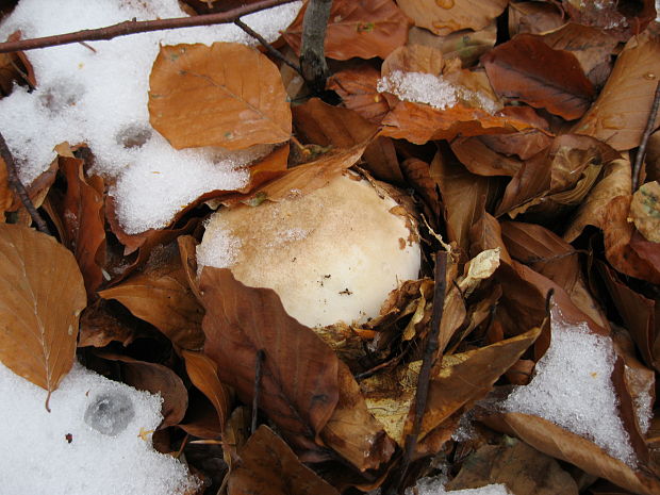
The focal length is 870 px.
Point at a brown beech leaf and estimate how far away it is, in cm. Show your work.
Pixel: (283, 358)
Opposite edges: (202, 270), (324, 426)
Apparent size = √((324 − 202)² + (426 − 270)²) = 198 px
Physical size ≈ 7.5 cm
Distance = focal length × physical size / apparent size = 870 × 7.5 / 198 = 33.0 cm
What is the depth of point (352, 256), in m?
0.353
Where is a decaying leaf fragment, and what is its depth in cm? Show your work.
Pixel: (217, 97)
Opposite edges: (149, 84), (290, 110)
Apparent size = √((290 − 149)² + (110 − 84)²) = 143 px
Physical size ≈ 6.3 cm
Distance = focal length × physical size / apparent size = 870 × 6.3 / 143 = 38.3 cm
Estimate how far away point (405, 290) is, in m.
0.357
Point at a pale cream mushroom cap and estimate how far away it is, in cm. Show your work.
Pixel: (318, 250)
Opposite edges: (199, 246), (418, 254)
Apparent size = √((418 − 199)² + (254 − 246)²) = 219 px
Physical size ≈ 9.0 cm
Distance = focal length × physical size / apparent size = 870 × 9.0 / 219 = 35.8 cm
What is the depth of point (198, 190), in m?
0.382
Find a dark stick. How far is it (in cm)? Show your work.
Pixel: (257, 388)
Opposite edges: (252, 432), (261, 349)
Apparent size = √((261 − 252)² + (432 − 349)²) = 83 px
Physical size ≈ 3.2 cm
Distance = focal length × physical size / apparent size = 870 × 3.2 / 83 = 33.5 cm
